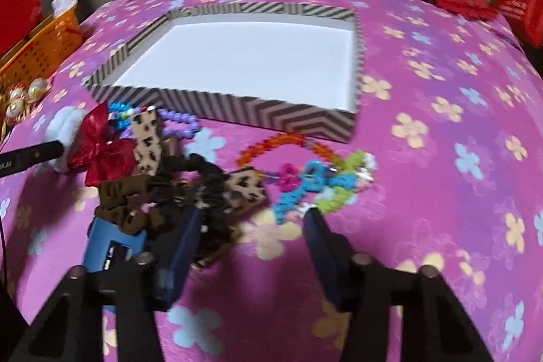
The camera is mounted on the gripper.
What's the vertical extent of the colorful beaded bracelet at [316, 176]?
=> 18 mm.
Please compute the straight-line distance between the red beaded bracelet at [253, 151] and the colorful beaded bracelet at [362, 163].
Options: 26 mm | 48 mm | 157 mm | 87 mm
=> 87 mm
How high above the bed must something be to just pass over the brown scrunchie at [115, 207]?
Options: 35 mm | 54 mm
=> 35 mm
